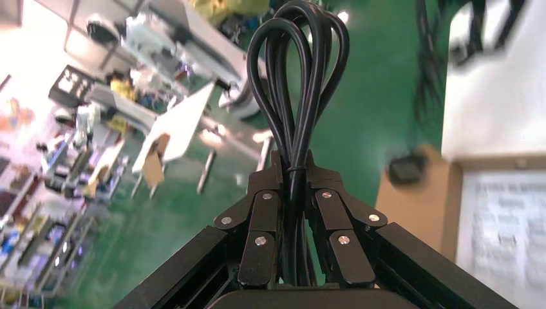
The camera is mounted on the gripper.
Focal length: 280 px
Given the point at [514, 121] and the point at [337, 163], the farther one from the lens is the point at [337, 163].
The distance of the point at [337, 163] from the point at [160, 173] is about 3.9 feet.
Checking the point at [72, 23] against the point at [207, 192], the farther from the camera turns out to be the point at [72, 23].
Looking through the camera, the point at [44, 219] is about 15.5 feet away.
Measured from the camera, the point at [160, 173] is 6.3 feet away.
The camera sees the point at [177, 243] at a depth of 8.5 feet.
As the crow flies, the point at [44, 219] to the point at [514, 121] is 20.2 feet.
The 3D distance between the point at [177, 243] and the point at [207, 192] comes to 1.8 feet.
